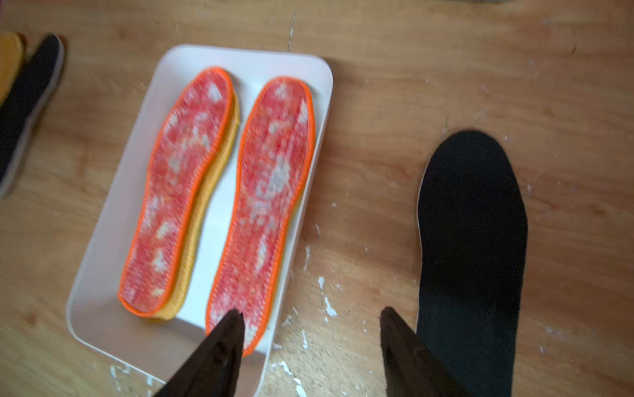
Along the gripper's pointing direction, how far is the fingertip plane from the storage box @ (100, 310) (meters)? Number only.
0.077
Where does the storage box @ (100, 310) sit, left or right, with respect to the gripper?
left
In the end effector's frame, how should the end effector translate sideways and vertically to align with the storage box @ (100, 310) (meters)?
left: 0.199, down: 0.097
